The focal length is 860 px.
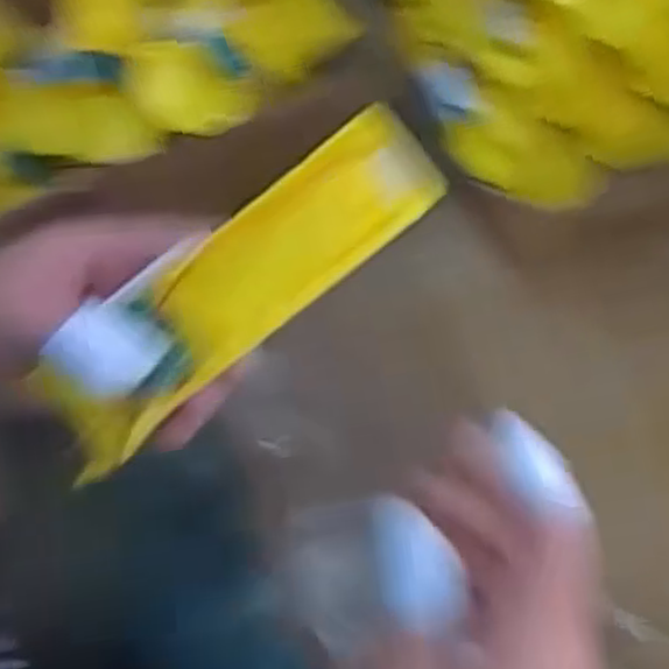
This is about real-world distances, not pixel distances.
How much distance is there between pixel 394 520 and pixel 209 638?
0.855 feet

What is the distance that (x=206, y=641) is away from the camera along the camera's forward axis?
0.485 meters

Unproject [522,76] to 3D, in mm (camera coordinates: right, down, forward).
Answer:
(105, -144, 478)

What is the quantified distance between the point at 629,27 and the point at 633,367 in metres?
0.198

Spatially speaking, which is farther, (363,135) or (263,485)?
(263,485)

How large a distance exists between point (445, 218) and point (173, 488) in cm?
22.0

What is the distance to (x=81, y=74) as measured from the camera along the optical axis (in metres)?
0.523

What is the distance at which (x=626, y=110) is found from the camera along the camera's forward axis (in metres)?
0.502

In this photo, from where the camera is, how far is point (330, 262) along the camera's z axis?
1.002 ft

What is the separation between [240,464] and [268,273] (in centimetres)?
22.2

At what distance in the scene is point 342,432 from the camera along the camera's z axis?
50.8cm

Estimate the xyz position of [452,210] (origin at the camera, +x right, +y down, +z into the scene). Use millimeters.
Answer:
(67, -70, 487)

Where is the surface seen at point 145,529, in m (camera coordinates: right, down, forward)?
(-0.107, 0.110, 0.493)

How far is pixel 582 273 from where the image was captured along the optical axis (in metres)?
0.508

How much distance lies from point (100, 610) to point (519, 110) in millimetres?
364

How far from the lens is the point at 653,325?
513 millimetres

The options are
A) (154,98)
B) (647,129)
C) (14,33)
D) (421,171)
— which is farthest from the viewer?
(14,33)

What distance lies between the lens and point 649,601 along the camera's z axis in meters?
0.492

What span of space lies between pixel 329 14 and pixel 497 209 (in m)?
0.180

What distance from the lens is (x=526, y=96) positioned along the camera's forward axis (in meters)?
0.482

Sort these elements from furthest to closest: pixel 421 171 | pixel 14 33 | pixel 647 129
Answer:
pixel 14 33
pixel 647 129
pixel 421 171

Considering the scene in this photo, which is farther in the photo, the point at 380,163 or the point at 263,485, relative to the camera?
the point at 263,485

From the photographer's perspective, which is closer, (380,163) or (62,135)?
(380,163)
